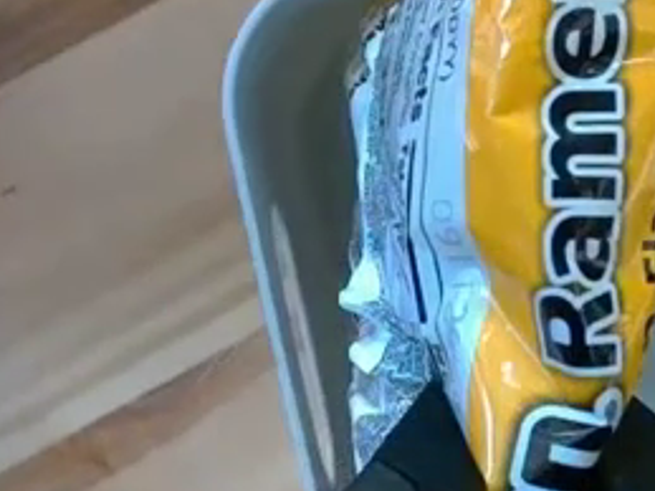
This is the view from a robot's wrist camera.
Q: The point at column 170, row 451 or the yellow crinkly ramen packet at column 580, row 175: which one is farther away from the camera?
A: The point at column 170, row 451.
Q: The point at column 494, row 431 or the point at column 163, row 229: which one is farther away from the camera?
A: The point at column 163, row 229.
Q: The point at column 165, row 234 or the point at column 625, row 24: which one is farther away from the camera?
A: The point at column 165, row 234.
